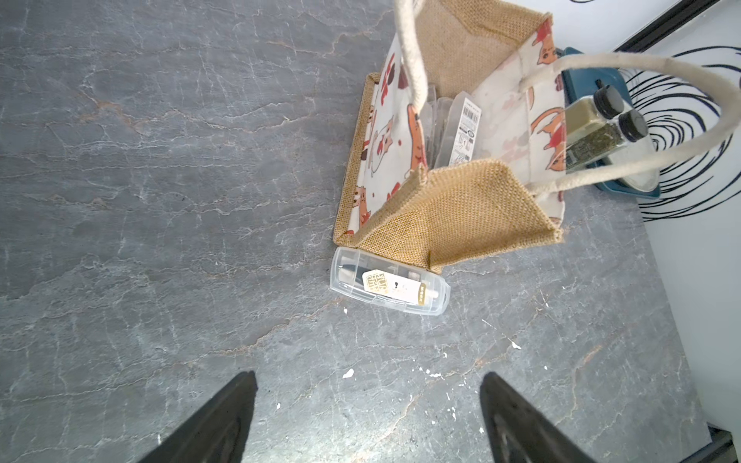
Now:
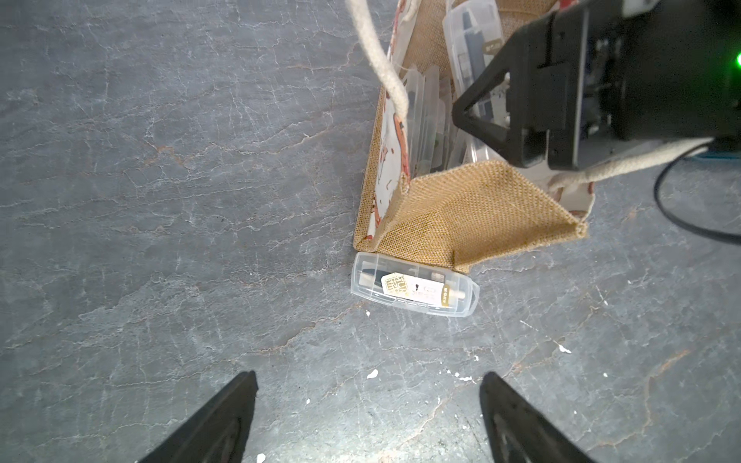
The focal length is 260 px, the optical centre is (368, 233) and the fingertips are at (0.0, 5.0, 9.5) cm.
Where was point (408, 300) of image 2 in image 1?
[388, 297]
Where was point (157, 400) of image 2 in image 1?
[83, 415]
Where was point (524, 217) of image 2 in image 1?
[506, 221]
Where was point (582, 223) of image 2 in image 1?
[559, 229]
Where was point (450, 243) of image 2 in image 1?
[428, 243]
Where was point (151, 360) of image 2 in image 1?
[76, 365]
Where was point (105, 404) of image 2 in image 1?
[2, 426]
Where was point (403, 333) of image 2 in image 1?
[380, 331]
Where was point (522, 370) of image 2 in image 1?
[483, 366]
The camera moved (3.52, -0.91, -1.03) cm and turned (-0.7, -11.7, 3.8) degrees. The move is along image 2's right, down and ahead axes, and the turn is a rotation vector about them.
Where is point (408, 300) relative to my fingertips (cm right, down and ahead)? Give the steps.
In image 1: (388, 297)
Lens distortion: small
Without the rotation = (388, 297) rotated by (0.7, 11.7, -3.8) degrees = (447, 293)
Disparity in x = 447 - 408 = 39 px
Pixels from centre = 447 - 368 = 79 px
Depth = (focal length · move right - pixels from centre · move ahead) / disparity = (260 · 3.52 - 79 · (-1.03)) / 39 = (915.2 - (-81.37)) / 39 = 996.57 / 39 = 25.6 cm
Right of the camera ≈ 3.9 cm
Down from the camera ≈ 6.1 cm
Offset = (right, down, depth) - fingertips = (3.9, 6.1, 25.6) - (0.0, 5.0, 9.5) = (3.9, 1.1, 16.1) cm
Between the fingers? no
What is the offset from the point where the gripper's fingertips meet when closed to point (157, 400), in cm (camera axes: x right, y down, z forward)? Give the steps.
In image 1: (83, 415)
Lens distortion: small
Without the rotation = (83, 415) rotated by (0.7, 11.7, -3.8) degrees = (191, 395)
Disparity in x = 191 - 157 = 34 px
Pixels from centre = 191 - 368 = -177 px
Depth = (focal length · move right - pixels from centre · move ahead) / disparity = (260 · 3.52 - (-177) · (-1.03)) / 34 = (915.2 - 182.31) / 34 = 732.89 / 34 = 21.6 cm
Right of the camera ≈ -17.6 cm
Down from the camera ≈ 13.0 cm
Offset = (right, down, depth) - fingertips = (-17.6, 13.0, 21.6) - (0.0, 5.0, 9.5) = (-17.6, 8.0, 12.1) cm
Between the fingers? no
